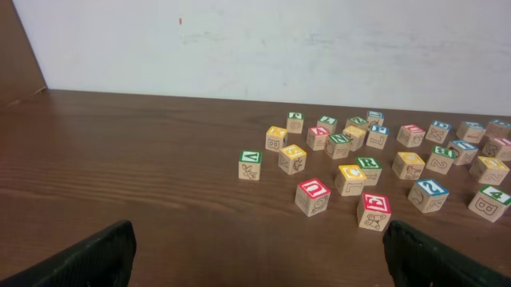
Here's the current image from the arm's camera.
Q: Between the pale wooden cube at [490, 202] and the image centre, which has the larger pixel x-coordinate, the object or the centre?
(A) the centre
(B) the object
A: B
Q: Which way should the camera pan to bring the pale wooden cube at [490, 202] to the middle of the frame: right or left?
(A) right
(B) left
A: A
